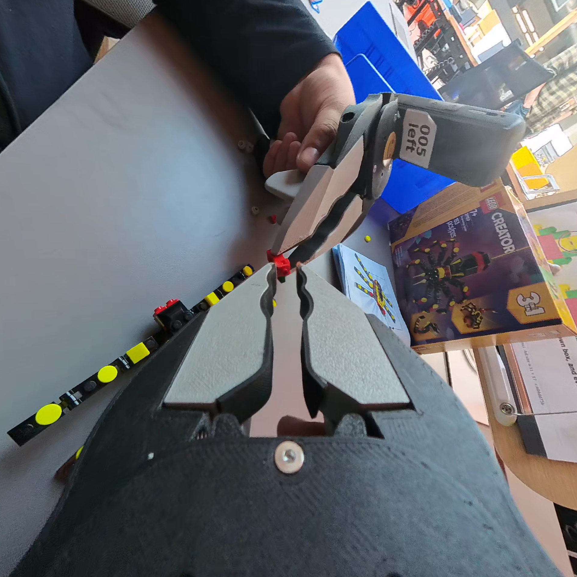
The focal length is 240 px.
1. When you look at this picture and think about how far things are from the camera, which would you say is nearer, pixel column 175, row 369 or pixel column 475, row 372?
pixel column 175, row 369
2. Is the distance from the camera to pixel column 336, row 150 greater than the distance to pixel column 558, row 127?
nope
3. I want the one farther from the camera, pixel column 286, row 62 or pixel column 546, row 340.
pixel column 546, row 340
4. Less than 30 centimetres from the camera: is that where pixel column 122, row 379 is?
yep
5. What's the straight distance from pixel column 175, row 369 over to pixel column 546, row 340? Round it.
around 37 centimetres
